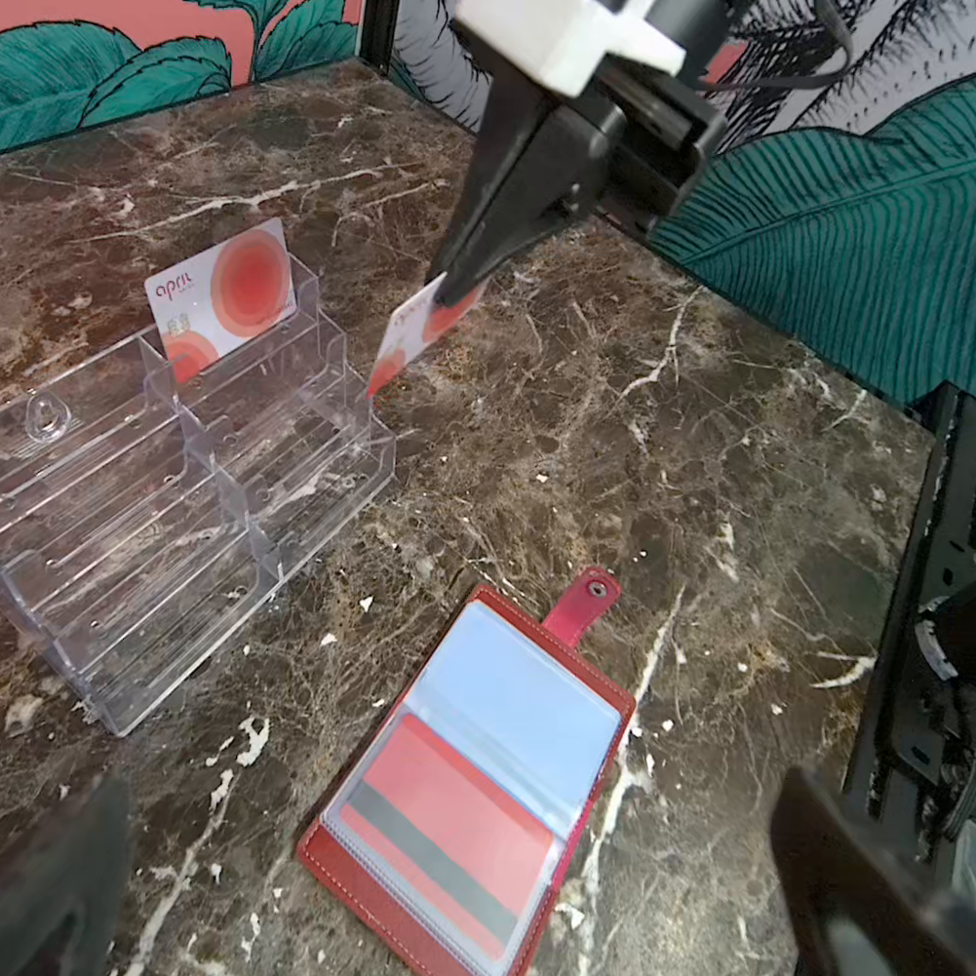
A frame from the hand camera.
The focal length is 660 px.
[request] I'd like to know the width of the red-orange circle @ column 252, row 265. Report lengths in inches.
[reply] Approximately 1.7 in.
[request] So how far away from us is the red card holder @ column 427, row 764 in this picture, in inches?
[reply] About 12.1 in.
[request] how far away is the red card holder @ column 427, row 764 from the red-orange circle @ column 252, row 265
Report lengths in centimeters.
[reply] Roughly 25.0 cm in a straight line.
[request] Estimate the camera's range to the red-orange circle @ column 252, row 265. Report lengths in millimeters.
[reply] 348 mm or so.
